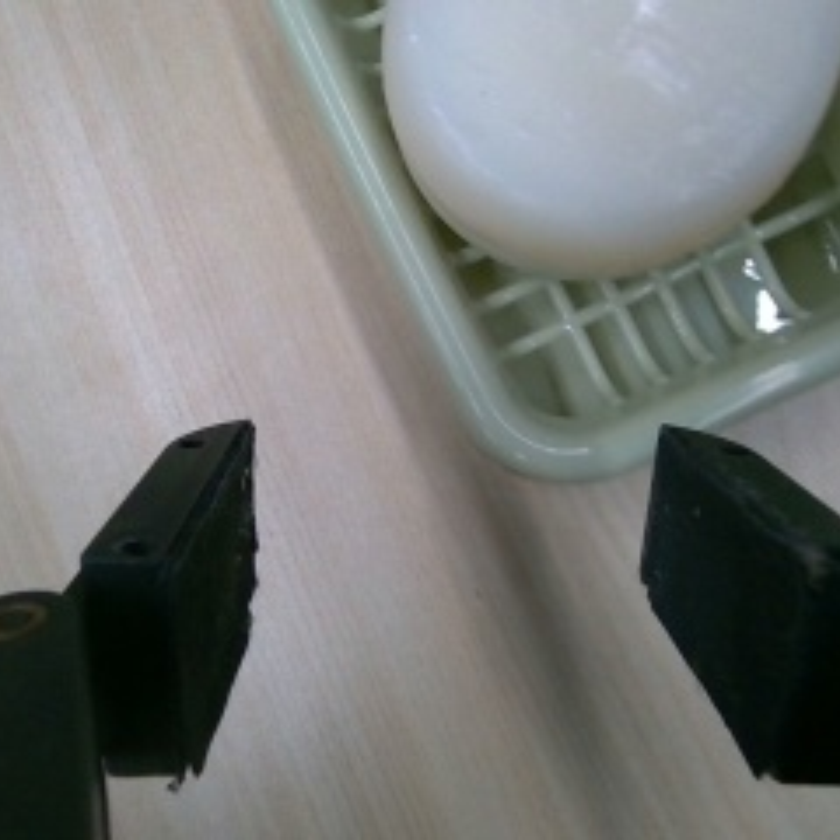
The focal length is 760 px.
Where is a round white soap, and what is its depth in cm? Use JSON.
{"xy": [617, 124], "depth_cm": 10.9}
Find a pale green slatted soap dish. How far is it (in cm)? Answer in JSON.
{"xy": [561, 446], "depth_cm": 12.8}
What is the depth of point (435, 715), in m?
0.160
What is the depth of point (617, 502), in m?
0.156
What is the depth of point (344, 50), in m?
0.131
